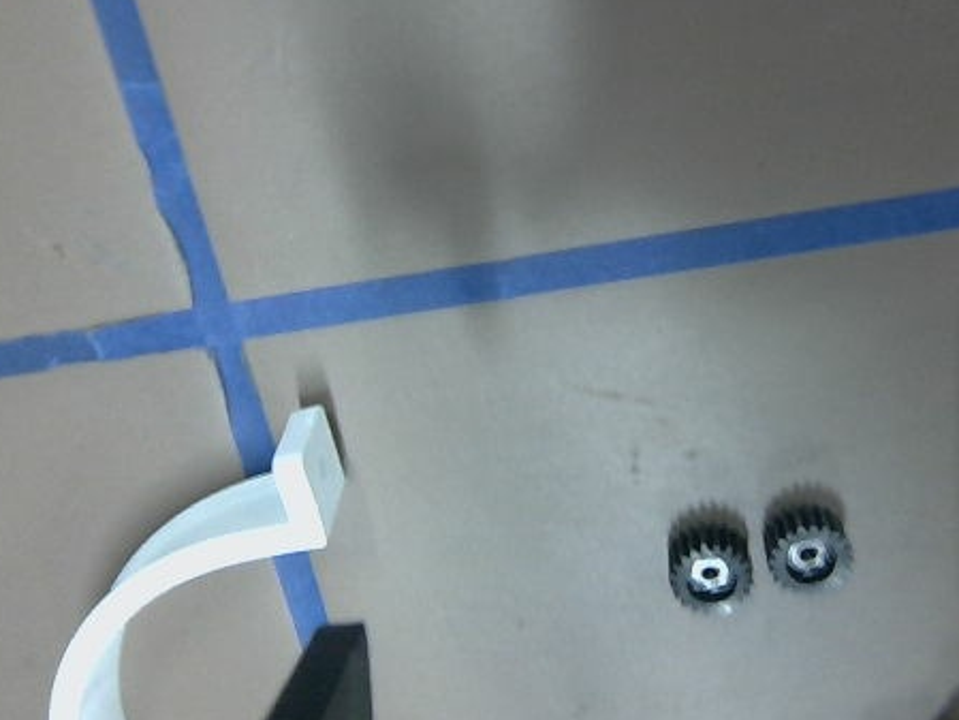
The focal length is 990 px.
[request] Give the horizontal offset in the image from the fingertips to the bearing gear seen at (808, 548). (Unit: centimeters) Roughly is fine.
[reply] My estimate is 5 centimeters right.
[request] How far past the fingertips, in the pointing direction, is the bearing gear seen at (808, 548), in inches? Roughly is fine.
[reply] 4 inches more.
